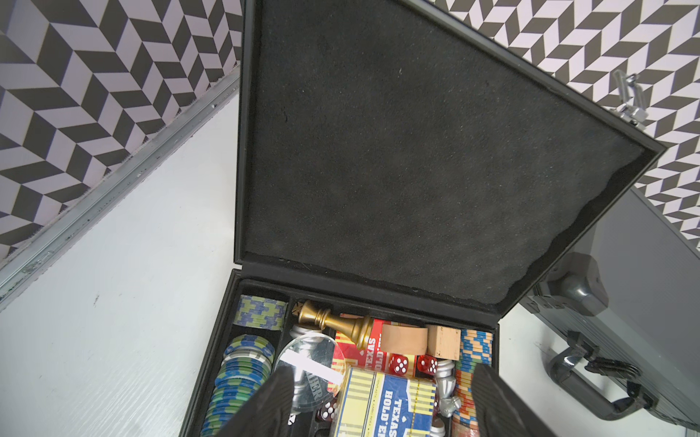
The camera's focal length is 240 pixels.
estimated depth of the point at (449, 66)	15.1 centimetres
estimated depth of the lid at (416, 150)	18.4 centimetres
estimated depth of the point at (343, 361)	24.7 centimetres
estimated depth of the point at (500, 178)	20.1 centimetres
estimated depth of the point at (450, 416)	27.6 centimetres
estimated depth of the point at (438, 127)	17.4 centimetres
